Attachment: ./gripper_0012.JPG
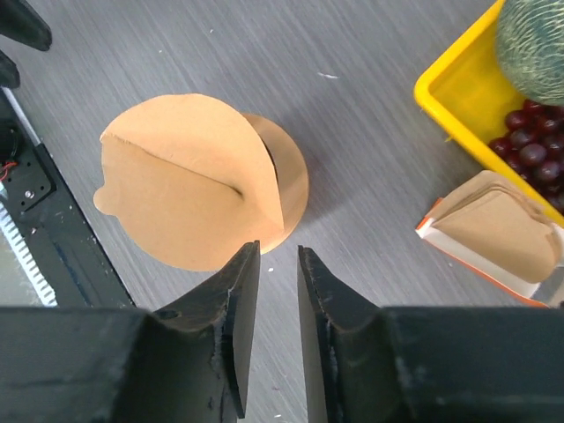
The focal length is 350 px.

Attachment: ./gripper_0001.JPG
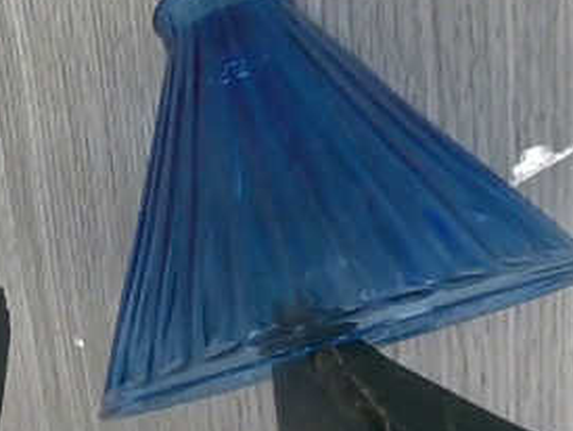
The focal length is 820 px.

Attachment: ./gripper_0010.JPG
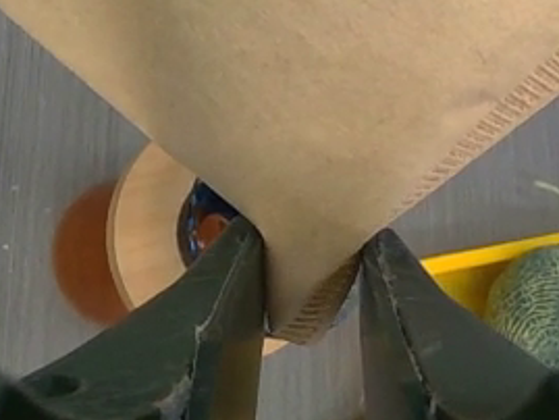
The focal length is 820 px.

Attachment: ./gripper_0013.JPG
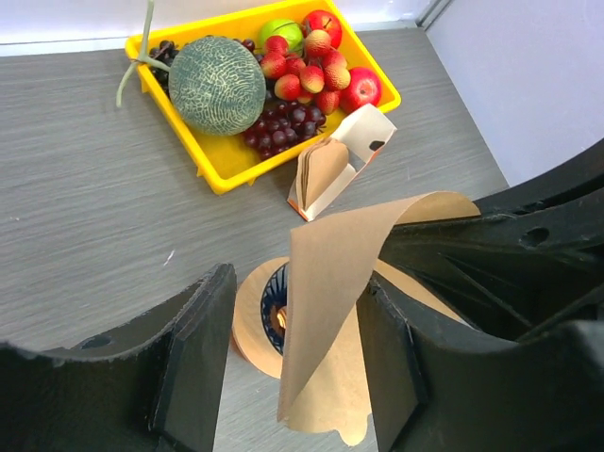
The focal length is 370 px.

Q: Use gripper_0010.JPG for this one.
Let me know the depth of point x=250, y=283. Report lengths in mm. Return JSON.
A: {"estimate_mm": 121}
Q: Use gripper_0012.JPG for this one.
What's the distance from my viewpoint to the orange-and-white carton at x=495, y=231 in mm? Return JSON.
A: {"estimate_mm": 317}
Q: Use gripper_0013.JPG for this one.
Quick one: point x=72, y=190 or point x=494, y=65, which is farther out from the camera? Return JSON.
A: {"estimate": "point x=494, y=65"}
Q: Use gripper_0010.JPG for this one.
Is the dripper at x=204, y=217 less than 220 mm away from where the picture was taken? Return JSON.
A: {"estimate": false}
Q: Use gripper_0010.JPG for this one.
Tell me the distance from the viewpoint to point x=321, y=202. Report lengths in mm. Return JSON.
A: {"estimate_mm": 130}
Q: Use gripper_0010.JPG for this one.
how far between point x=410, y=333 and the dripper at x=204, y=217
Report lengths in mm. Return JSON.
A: {"estimate_mm": 318}
